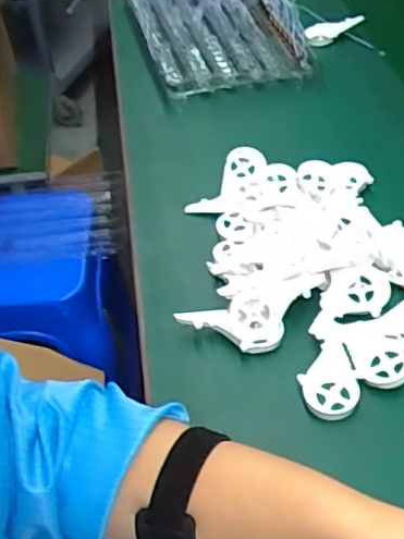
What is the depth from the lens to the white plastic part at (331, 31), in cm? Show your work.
Opposite edges: (306, 39), (365, 17)
Real span parallel to the image plane ~ 9.6 cm
Apparent span = sqrt((365 - 306)**2 + (39 - 17)**2) = 63 px
Focal length ~ 650 px
Depth = focal length * real span / apparent span = 650 * 9.6 / 63 = 99.0 cm
